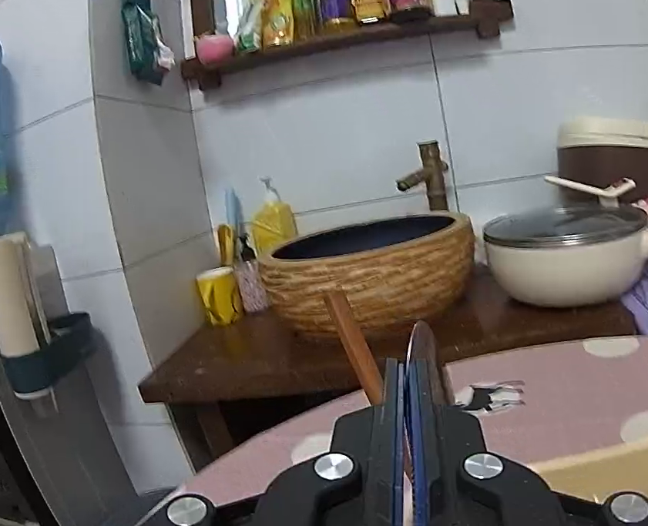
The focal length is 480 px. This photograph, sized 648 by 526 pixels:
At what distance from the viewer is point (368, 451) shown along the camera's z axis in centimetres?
8.6

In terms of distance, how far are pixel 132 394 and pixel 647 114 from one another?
1.307 meters

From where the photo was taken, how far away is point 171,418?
0.823m

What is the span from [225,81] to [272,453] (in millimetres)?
894

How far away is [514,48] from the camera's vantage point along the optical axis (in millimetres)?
950

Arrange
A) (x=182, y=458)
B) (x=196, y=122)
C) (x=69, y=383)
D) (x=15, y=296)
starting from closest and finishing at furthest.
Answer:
(x=15, y=296), (x=69, y=383), (x=182, y=458), (x=196, y=122)

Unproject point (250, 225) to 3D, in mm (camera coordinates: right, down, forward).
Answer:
(-169, -85, 1080)

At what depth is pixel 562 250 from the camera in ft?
1.993

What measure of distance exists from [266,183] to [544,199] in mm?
649

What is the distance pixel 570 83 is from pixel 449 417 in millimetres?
1106

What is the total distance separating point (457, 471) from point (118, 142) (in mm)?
858

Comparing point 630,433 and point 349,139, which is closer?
point 630,433

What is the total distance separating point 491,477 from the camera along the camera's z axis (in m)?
0.071

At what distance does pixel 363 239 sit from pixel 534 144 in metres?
0.459

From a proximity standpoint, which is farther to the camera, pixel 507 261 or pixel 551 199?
pixel 551 199

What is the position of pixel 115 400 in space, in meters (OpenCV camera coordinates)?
(-0.415, 0.264, 0.837)

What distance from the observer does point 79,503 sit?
70.7cm

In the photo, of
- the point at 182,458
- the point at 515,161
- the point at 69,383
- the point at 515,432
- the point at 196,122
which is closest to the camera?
the point at 515,432

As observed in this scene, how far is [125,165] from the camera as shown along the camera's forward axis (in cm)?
80.7

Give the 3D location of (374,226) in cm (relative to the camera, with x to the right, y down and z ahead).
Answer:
(10.5, -7.7, 97.7)

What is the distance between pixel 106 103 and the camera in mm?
754

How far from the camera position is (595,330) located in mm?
576

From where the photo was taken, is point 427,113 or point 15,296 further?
point 427,113
